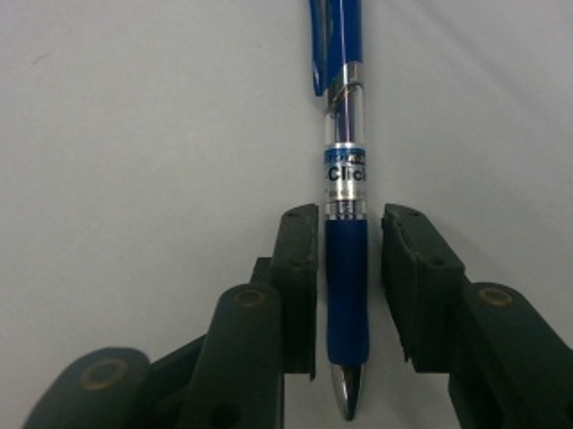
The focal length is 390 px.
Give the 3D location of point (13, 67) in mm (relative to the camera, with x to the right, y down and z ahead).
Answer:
(-87, -48, 131)

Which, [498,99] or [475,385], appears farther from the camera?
[498,99]

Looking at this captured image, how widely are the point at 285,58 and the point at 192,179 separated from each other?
4.7 cm

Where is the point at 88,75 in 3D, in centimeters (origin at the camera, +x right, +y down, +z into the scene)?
(-6.2, -4.4, 12.7)

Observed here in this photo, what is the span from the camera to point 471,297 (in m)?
0.065

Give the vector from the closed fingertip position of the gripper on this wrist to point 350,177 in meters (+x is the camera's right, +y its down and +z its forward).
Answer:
(-0.002, -0.015, -0.016)

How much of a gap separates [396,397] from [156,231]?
3.44 inches

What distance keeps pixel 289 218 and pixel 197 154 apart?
0.045m

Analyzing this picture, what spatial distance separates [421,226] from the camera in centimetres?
8.4

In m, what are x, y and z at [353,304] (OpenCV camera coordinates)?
(0.016, 0.021, 0.091)

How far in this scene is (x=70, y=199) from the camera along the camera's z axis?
0.127 m

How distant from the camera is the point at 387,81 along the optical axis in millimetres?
114

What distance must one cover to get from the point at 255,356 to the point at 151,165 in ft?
0.282

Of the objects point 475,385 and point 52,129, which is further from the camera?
point 52,129

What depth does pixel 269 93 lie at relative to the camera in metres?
0.119

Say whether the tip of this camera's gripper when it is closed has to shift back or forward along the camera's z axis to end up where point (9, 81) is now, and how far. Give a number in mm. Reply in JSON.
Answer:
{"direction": "forward", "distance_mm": 20}

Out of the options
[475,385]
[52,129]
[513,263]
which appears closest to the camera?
[475,385]

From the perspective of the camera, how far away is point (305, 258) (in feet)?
0.240

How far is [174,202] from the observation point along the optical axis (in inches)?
4.81

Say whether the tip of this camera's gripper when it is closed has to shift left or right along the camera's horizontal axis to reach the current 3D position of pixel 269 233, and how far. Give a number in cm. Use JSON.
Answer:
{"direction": "left", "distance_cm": 2.2}

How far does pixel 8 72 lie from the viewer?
131 millimetres

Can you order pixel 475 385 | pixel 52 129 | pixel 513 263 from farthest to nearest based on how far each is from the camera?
pixel 52 129 > pixel 513 263 > pixel 475 385

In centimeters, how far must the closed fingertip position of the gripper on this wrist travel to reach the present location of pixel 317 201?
1.4

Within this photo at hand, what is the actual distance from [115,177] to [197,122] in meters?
0.031

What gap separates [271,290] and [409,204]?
60 mm

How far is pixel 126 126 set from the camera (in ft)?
0.410
